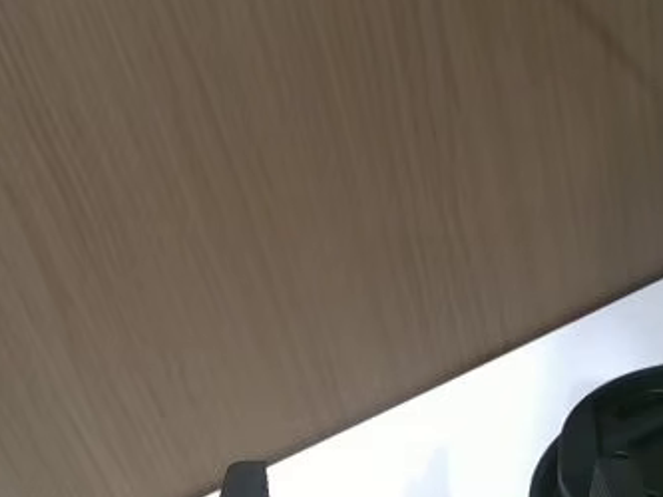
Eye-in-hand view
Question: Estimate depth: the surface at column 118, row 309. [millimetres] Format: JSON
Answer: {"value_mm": 365}

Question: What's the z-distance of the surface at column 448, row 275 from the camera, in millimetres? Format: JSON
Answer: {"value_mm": 424}

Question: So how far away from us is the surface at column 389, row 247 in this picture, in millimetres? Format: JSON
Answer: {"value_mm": 406}

